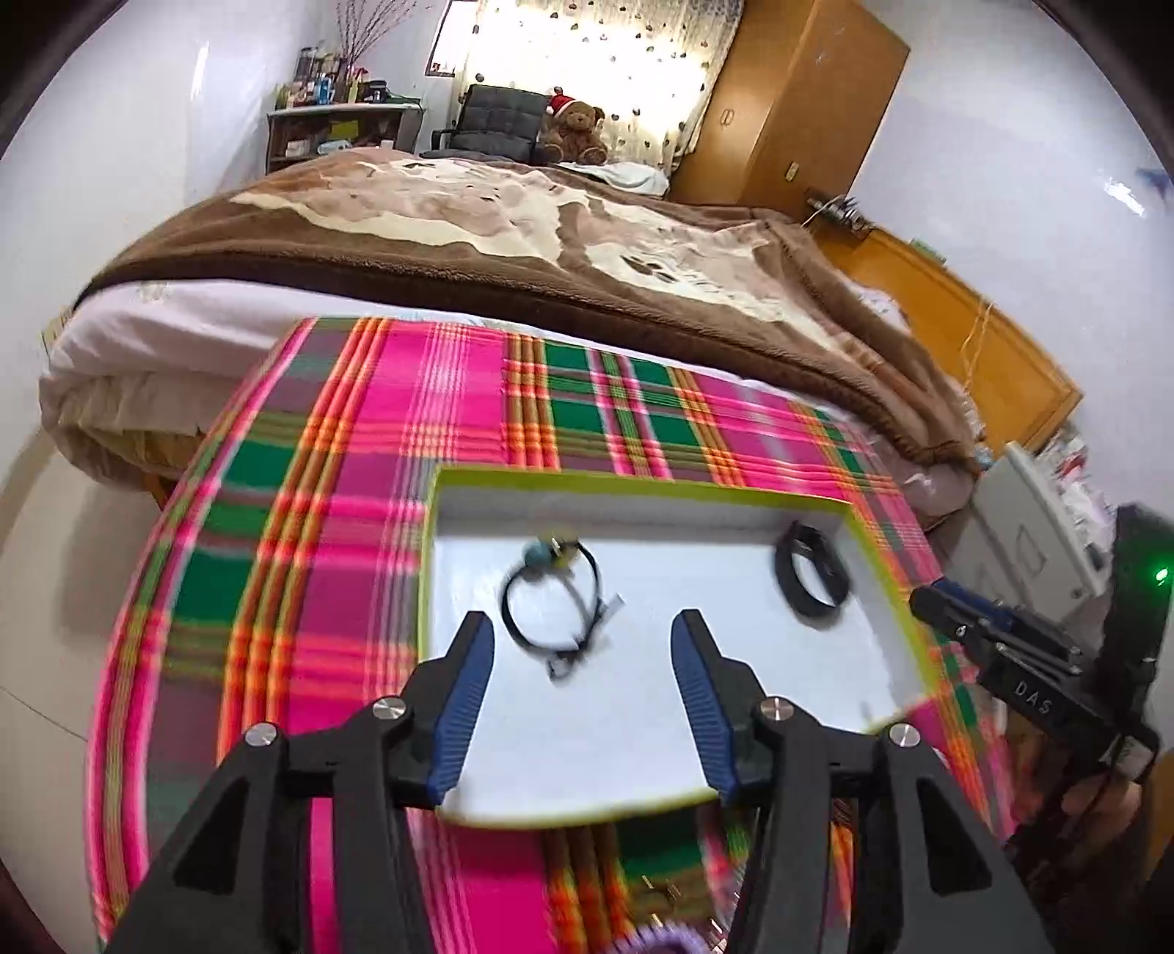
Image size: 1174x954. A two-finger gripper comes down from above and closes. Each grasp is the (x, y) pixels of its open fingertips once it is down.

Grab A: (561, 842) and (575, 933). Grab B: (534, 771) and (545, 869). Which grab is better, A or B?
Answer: B

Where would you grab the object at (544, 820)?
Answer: [[569, 784], [577, 849]]

